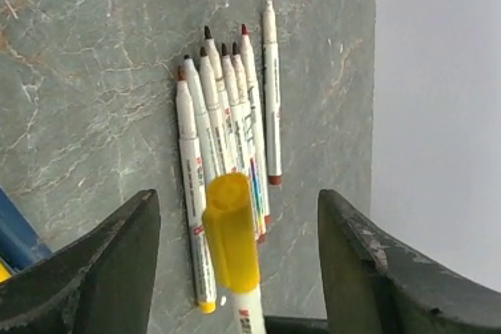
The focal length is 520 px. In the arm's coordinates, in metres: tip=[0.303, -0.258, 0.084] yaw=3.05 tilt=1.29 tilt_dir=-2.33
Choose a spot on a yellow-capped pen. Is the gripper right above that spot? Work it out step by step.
Yellow-capped pen: at (229, 216)
Where the gripper would land: (41, 187)
Offset right in the picture: about -0.016 m, after correcting for the viewing angle (in raw pixels, the point is right of the landing spot)
Offset up in the picture: about -0.002 m
Picture right, in the arm's axes = (cos(yaw), sin(yaw)) = (cos(3.05), sin(3.05)) = (-0.996, 0.091)
Picture up, in the arm's axes = (-sin(yaw), cos(yaw)) = (-0.091, -0.996)
Move = offset right * picture right + offset up * picture up = -0.016 * (-0.996, 0.091) + (-0.002) * (-0.091, -0.996) = (0.016, 0.001) m
New position = tip + move = (0.303, -0.258) + (0.016, 0.001) = (0.319, -0.257) m
Distance to move = sqrt(0.016^2 + 0.001^2) = 0.016 m
Lined up (within 0.02 m)? 0.016 < 0.02, so yes
